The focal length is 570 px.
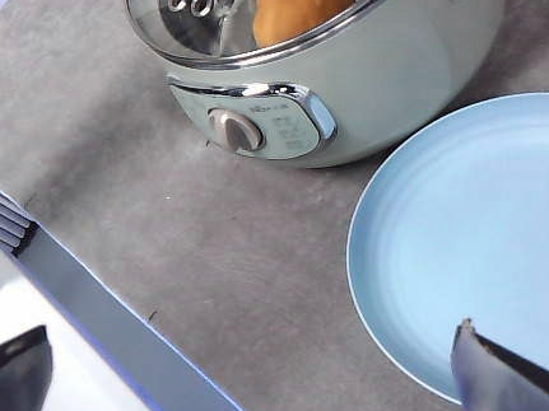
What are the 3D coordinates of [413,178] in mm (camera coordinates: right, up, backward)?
(94, 18, -395)

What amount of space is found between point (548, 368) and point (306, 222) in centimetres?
18.5

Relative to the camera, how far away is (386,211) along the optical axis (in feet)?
1.287

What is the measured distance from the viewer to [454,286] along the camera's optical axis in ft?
1.165

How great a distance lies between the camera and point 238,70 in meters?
0.339

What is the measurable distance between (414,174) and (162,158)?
9.33 inches

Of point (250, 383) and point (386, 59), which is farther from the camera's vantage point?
point (250, 383)

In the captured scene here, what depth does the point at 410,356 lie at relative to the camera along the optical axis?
0.337 m

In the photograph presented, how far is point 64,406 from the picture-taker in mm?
438

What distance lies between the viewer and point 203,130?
0.415 metres

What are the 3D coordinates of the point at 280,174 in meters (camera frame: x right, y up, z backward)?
(0.005, 0.024, -0.458)

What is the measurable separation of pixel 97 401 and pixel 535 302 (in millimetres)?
313

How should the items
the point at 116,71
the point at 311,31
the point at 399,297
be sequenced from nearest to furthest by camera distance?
the point at 311,31, the point at 399,297, the point at 116,71

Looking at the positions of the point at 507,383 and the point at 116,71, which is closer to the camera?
the point at 507,383

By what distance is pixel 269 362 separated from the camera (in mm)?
387

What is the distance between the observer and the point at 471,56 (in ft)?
1.245

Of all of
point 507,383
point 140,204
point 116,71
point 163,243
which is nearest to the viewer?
point 507,383

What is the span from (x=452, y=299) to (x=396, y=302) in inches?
1.32

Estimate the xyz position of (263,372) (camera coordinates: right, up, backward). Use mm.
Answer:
(-8, -114, -386)

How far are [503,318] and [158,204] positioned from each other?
294 mm

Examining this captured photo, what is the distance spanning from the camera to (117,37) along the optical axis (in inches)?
25.23

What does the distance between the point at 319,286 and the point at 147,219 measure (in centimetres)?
17.9

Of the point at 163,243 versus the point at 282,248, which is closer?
the point at 282,248
